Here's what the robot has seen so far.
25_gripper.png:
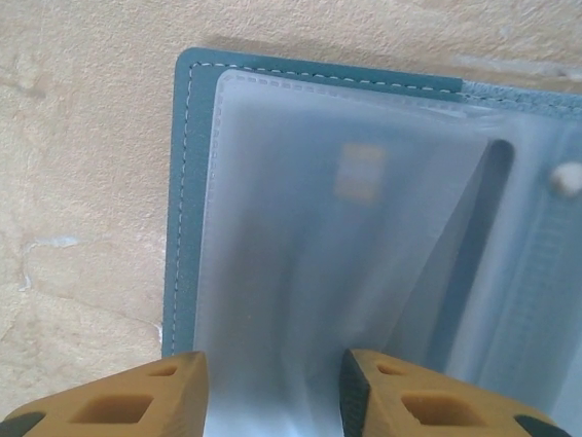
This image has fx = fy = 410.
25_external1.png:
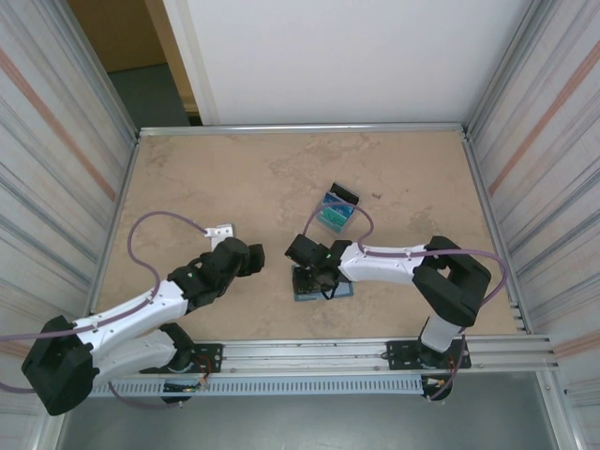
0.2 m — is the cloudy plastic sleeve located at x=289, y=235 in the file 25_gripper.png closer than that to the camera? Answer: Yes
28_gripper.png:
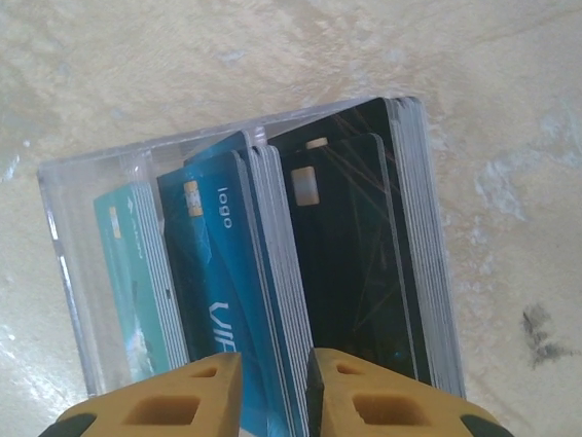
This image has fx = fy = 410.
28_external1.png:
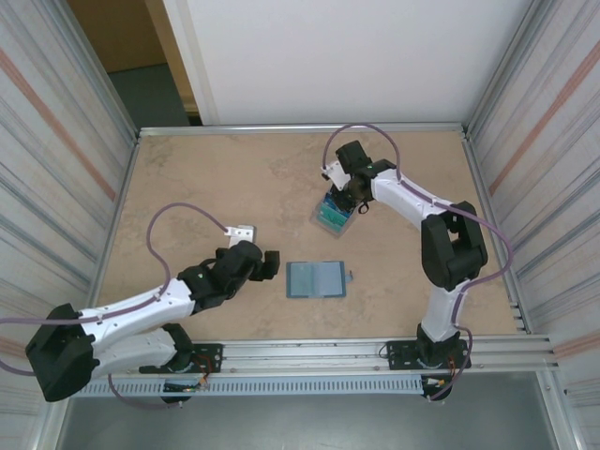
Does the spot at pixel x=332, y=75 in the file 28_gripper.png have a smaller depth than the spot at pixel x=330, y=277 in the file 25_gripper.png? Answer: No
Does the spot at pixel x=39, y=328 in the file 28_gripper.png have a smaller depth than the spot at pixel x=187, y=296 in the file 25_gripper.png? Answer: No
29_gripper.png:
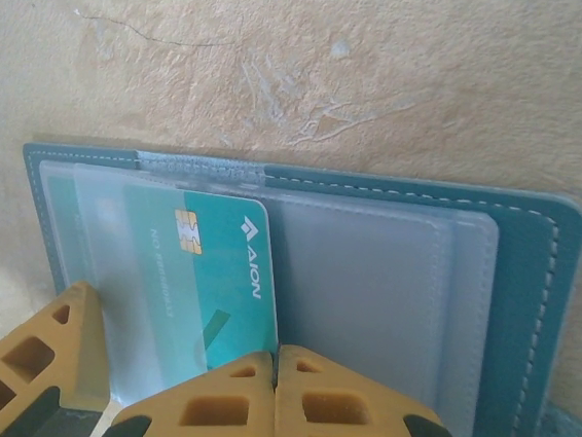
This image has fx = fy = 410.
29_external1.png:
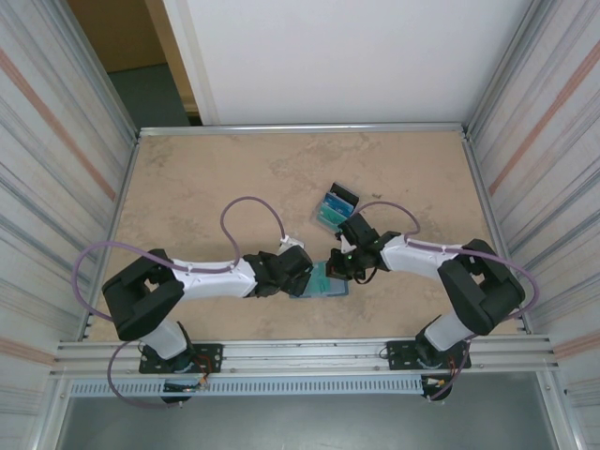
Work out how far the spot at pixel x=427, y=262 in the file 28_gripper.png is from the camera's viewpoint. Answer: About 0.101 m
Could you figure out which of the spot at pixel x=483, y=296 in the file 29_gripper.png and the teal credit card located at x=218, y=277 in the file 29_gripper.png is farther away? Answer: The teal credit card located at x=218, y=277 in the file 29_gripper.png
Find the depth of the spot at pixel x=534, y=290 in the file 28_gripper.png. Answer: About 0.193 m
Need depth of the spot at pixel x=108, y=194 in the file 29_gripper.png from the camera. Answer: About 0.121 m
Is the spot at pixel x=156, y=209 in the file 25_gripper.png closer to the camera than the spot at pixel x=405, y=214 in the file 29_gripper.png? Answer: No
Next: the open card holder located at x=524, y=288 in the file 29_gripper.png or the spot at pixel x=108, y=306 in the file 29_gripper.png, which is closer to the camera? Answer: The open card holder located at x=524, y=288 in the file 29_gripper.png
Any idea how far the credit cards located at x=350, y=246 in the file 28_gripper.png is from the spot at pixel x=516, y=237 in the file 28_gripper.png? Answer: About 0.119 m
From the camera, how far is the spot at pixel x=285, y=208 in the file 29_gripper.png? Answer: About 0.092 m
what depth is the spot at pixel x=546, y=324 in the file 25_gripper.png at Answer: About 0.085 m
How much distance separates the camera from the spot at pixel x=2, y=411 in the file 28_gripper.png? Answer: About 0.159 m
